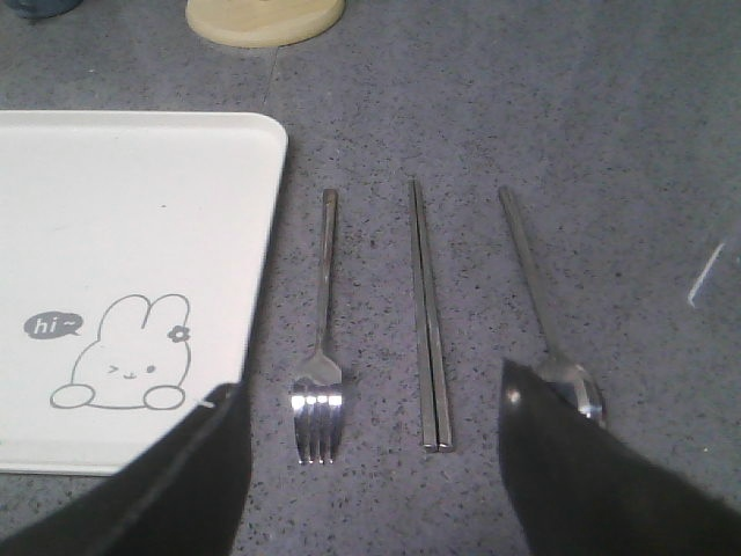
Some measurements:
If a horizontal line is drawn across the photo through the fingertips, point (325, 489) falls below it.
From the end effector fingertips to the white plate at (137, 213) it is 30.6 cm.
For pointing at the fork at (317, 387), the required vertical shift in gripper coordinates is down.
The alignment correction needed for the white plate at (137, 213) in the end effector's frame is 15.5 cm left and 2.9 cm down.
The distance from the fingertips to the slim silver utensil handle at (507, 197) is 28.3 cm.
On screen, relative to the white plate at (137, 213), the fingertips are lower.
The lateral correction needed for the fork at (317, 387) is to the left.
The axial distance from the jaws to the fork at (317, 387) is 15.1 cm.
